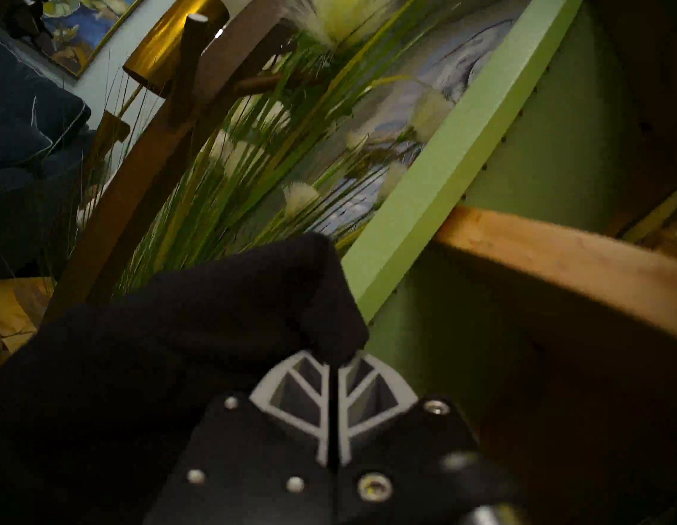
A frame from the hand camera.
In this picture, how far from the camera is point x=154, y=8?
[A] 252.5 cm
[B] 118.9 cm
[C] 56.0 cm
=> B
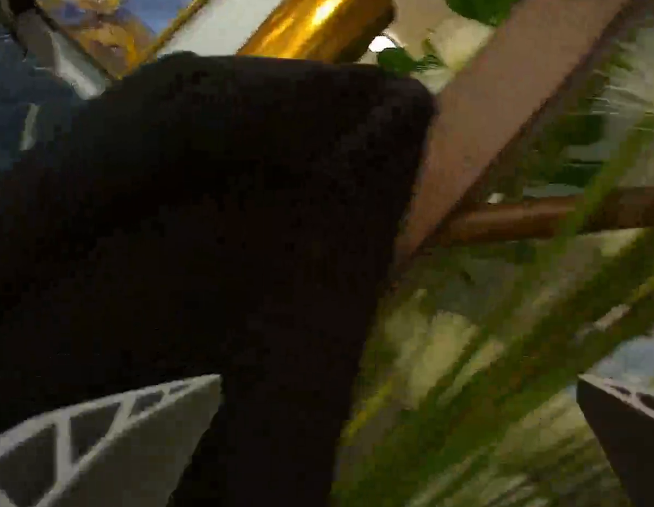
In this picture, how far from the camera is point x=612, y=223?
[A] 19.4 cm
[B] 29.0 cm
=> B
